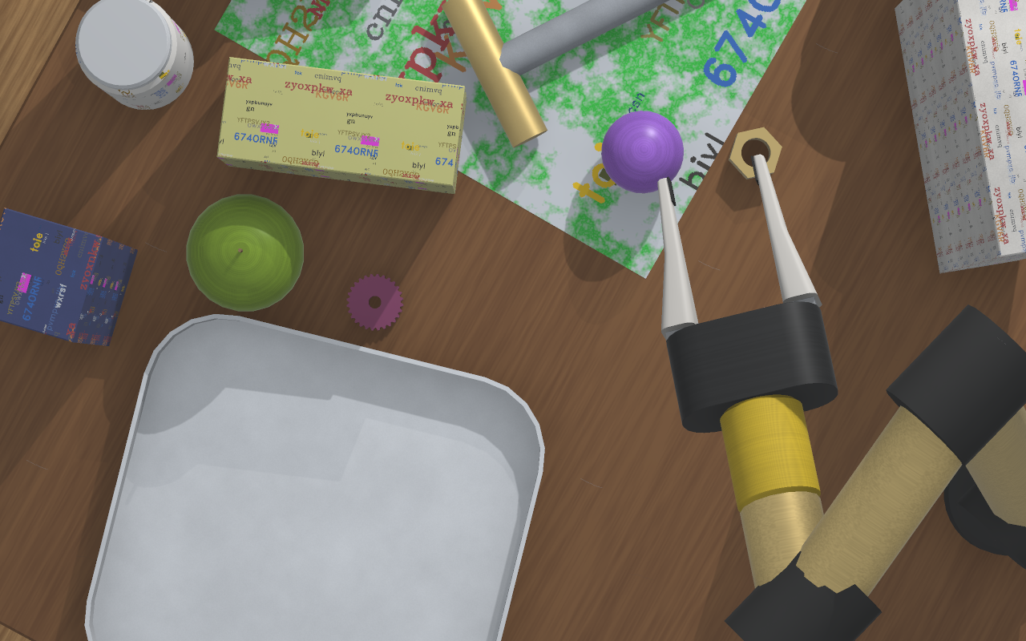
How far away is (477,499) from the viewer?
2.40m

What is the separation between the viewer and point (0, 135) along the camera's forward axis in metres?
3.34

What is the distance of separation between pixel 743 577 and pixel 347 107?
42.9 centimetres

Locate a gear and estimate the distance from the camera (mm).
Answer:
(369, 292), 2399 mm

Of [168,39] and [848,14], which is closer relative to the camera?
[168,39]

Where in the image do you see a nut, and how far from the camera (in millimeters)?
(759,136), 2391 millimeters

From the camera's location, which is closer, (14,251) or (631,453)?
(14,251)

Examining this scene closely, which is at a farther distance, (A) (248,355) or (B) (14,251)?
(A) (248,355)

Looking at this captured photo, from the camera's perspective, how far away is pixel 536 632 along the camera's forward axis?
240.1 cm

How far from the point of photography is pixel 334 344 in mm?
2402

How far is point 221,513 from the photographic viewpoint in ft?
7.88

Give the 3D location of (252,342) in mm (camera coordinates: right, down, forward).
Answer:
(-180, 15, 2403)

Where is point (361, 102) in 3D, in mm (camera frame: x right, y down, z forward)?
(-101, -146, 2310)

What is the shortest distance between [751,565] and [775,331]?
0.14m

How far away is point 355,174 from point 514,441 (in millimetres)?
228

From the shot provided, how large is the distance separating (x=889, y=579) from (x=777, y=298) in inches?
8.27

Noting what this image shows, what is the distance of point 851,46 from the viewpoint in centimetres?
241.0

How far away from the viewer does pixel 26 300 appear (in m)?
2.20

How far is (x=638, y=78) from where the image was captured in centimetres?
240.9
